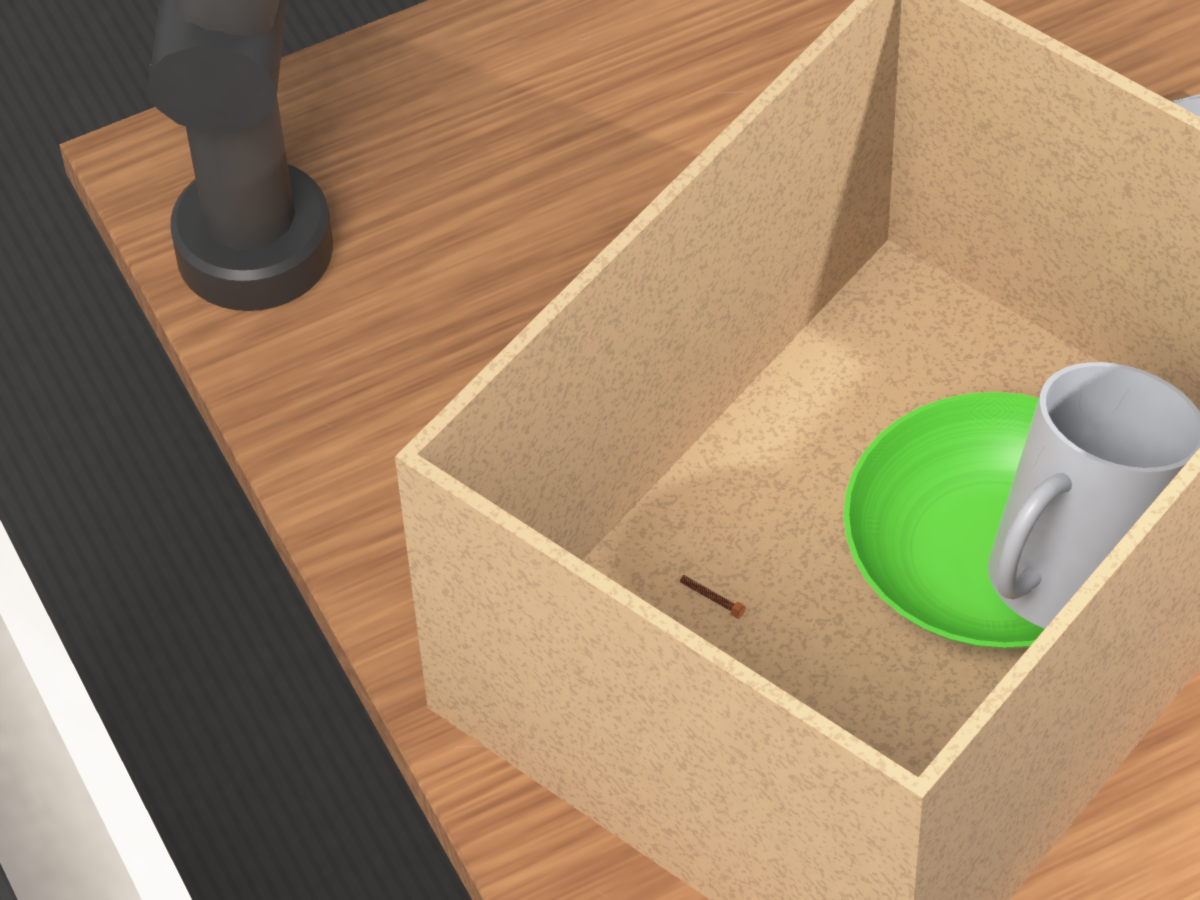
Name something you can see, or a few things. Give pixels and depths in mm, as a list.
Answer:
- mug [1082, 489]: 1720 mm

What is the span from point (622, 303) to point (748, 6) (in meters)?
0.414

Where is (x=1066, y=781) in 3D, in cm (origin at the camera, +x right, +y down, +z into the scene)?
(22.6, 16.1, 172.8)

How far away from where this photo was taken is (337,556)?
188.9 centimetres

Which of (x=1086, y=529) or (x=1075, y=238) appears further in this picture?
(x=1075, y=238)

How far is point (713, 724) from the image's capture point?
5.330 ft

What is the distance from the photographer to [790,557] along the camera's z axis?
1.877 metres

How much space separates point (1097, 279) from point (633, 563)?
290 mm

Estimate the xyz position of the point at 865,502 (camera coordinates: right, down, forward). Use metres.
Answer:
(0.139, 0.027, 1.866)

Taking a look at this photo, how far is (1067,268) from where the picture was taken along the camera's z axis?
6.259ft

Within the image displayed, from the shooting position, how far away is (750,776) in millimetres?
1636

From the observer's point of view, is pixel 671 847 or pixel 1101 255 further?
pixel 1101 255

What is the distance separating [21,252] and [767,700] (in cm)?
151.7

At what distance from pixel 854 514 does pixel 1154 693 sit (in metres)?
0.184

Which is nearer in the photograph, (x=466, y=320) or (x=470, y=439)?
(x=470, y=439)

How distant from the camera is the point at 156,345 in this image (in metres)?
2.896

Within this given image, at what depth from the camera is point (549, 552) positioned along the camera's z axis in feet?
5.314

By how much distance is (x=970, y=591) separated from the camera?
6.088ft
